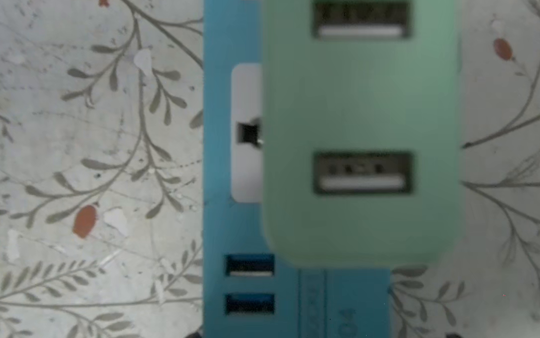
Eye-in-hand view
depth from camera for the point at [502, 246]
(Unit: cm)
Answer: 10.6cm.
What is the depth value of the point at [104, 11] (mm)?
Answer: 127mm.
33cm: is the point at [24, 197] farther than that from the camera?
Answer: No.
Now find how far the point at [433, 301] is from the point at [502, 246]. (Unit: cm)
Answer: 3.0cm.
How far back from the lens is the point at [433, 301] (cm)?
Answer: 11.0cm.
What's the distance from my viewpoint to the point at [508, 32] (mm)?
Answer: 105mm.
